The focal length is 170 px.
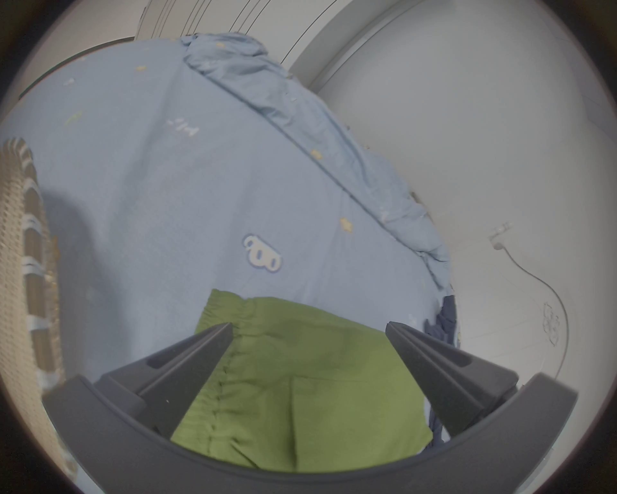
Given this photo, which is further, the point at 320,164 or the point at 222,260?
the point at 320,164

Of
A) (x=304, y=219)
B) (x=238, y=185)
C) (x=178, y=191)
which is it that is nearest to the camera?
(x=178, y=191)

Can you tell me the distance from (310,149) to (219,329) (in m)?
0.383

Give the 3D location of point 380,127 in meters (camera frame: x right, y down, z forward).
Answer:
(0.542, -0.889, 1.022)

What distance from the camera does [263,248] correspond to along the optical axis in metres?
0.190

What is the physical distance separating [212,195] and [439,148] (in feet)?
5.046

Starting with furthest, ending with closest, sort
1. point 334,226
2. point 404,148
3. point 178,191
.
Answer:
1. point 404,148
2. point 334,226
3. point 178,191

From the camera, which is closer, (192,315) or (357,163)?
(192,315)

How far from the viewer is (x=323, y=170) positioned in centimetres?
35.9

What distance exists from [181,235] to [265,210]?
4.24 inches

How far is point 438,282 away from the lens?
2.095 feet

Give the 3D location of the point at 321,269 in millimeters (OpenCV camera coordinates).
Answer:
(18, 32, 234)

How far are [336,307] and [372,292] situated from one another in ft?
0.342

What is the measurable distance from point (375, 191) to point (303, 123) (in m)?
0.256

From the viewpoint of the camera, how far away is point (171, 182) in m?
0.143

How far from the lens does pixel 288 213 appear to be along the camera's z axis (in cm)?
23.7

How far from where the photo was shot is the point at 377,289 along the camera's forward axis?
30.8cm

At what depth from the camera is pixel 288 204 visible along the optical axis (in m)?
0.243

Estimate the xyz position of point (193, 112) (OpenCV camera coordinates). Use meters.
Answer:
(-0.189, -0.221, 0.192)

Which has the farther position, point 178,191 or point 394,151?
point 394,151

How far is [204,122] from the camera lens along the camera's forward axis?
0.200 m

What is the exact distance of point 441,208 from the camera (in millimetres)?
1297

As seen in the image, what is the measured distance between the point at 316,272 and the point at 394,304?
0.734 ft
